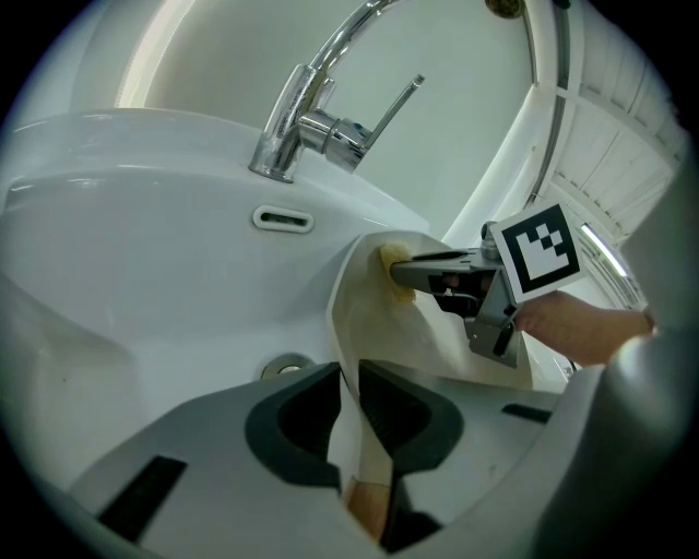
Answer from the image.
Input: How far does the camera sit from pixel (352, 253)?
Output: Pixel (352, 253) sits about 7.3 inches away.
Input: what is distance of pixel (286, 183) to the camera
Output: The camera is 5.3 inches from pixel (286, 183).
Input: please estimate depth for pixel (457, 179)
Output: Depth: 27.3 inches.
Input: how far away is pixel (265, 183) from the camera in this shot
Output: That's 4.3 inches.
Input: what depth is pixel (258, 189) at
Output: The camera is 4.0 inches from pixel (258, 189).
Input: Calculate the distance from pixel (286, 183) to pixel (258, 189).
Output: Straight line: 1.7 inches.
